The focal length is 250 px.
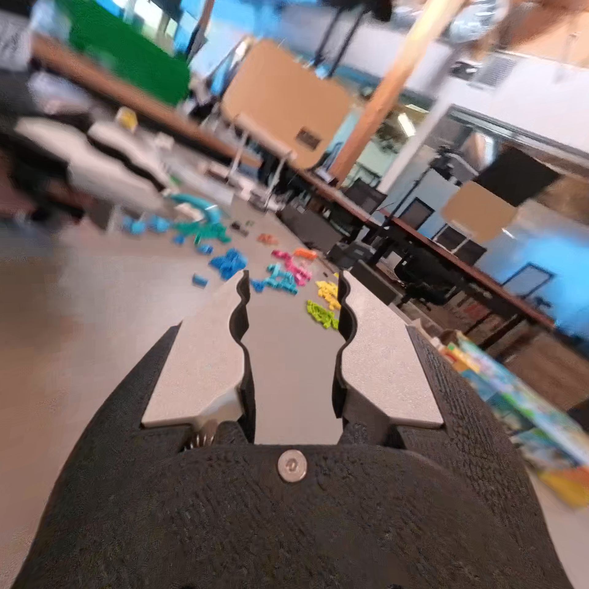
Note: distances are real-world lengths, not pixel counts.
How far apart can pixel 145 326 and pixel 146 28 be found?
22.348 feet

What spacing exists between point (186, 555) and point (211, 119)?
1145mm

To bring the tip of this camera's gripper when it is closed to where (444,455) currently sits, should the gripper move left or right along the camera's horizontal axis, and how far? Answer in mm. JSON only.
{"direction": "right", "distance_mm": 34}

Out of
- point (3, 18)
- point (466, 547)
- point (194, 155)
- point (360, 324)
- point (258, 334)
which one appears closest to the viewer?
point (466, 547)

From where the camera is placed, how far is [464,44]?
323.1cm

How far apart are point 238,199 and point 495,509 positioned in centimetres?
74.4

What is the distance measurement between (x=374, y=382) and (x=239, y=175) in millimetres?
985

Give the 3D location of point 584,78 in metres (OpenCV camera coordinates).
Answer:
(3.055, -2.271, 2.600)

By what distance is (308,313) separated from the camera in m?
0.401

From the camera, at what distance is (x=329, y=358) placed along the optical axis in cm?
33.3

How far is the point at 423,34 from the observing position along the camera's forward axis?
2399mm

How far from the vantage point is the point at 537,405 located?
0.438 meters

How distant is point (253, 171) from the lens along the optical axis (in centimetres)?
132.1

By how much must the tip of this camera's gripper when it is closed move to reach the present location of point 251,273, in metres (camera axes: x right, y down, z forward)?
(-0.070, -0.021, 0.251)

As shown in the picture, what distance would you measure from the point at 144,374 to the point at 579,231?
423.6cm

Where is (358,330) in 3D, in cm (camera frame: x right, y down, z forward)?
(2.4, 1.3, 9.1)

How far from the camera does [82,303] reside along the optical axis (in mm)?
206

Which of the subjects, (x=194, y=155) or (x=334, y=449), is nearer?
(x=334, y=449)

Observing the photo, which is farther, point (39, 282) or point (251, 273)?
point (251, 273)

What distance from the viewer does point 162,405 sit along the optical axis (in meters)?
0.066

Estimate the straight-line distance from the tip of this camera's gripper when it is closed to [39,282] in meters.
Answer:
0.211

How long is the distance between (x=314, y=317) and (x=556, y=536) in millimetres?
381

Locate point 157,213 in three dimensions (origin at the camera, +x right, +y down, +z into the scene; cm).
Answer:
(-9.7, -5.8, 17.5)

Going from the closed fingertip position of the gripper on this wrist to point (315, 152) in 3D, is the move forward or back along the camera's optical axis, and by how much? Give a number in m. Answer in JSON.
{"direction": "forward", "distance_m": 0.580}

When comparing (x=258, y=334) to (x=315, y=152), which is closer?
(x=258, y=334)

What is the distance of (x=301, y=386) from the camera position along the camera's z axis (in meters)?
0.265

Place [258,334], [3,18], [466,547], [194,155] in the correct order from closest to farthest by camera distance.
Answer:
[466,547]
[3,18]
[258,334]
[194,155]
